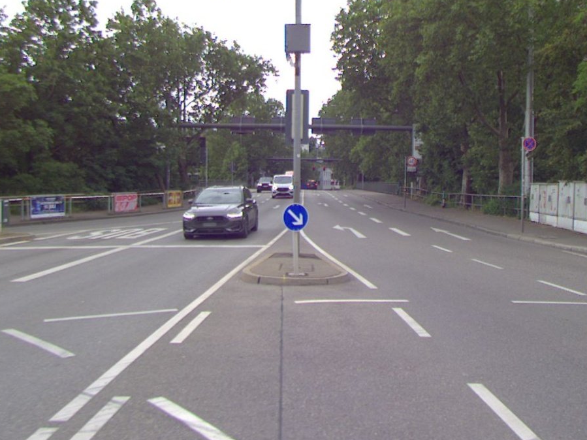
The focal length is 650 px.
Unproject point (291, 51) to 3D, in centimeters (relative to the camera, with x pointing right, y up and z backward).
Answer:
(-4, 309, -1220)

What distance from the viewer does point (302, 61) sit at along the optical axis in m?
12.3

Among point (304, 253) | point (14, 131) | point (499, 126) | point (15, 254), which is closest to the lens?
point (304, 253)

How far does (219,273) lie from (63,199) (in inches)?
820

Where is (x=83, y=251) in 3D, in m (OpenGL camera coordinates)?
(-4.63, -0.65, -14.43)

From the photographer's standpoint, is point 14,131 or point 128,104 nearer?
point 14,131

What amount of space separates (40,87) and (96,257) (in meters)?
28.5

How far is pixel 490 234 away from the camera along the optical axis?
776 inches

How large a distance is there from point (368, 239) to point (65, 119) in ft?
76.3

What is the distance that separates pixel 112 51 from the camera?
128 feet

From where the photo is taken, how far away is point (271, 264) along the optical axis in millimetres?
10394

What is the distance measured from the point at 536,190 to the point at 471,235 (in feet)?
25.4

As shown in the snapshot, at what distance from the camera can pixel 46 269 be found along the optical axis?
443 inches

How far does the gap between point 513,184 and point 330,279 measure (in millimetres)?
21213

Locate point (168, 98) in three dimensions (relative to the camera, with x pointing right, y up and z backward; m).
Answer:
(-9.16, 8.63, -47.38)

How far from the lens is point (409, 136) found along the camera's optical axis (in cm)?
5170

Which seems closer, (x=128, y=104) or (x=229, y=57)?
(x=128, y=104)

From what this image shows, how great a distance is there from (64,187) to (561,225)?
24754mm

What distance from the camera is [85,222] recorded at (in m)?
25.7

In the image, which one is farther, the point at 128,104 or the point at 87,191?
the point at 128,104

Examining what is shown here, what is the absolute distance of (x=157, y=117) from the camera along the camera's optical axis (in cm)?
4155

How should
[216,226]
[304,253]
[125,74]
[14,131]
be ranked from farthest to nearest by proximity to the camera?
[125,74], [14,131], [216,226], [304,253]

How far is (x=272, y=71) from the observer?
1974 inches
